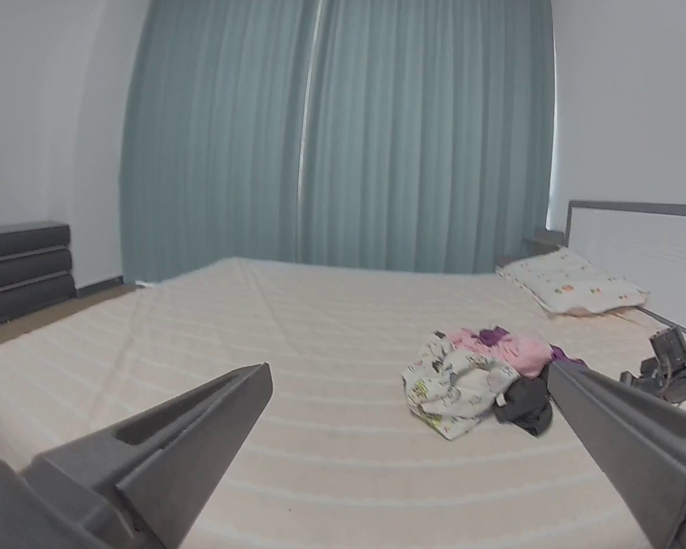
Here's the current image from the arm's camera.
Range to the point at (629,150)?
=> about 86.4 centimeters
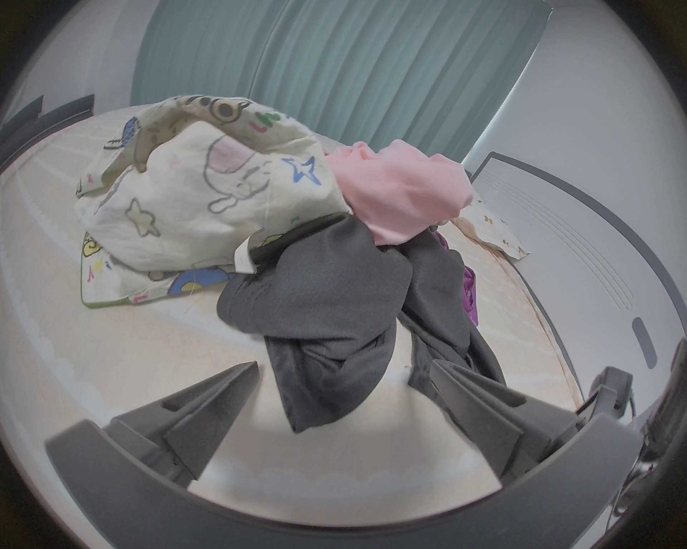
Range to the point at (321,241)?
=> about 9.6 centimeters
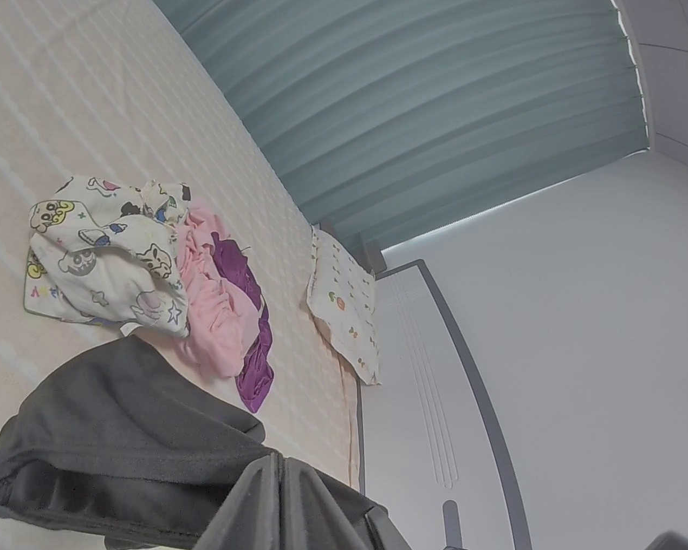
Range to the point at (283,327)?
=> about 69.3 centimeters
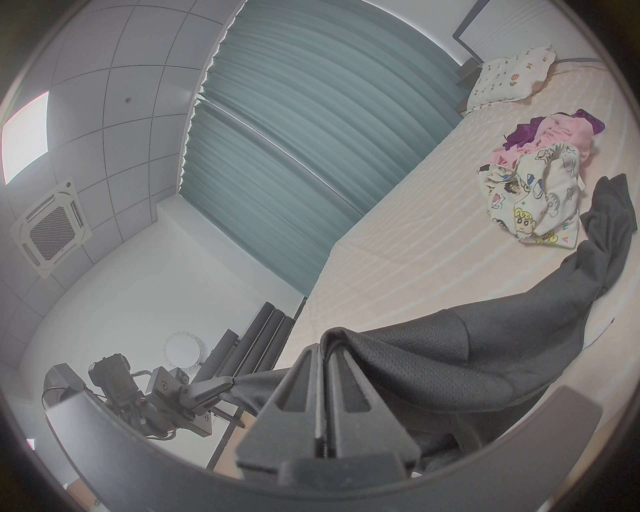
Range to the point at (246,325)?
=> about 224.6 centimeters
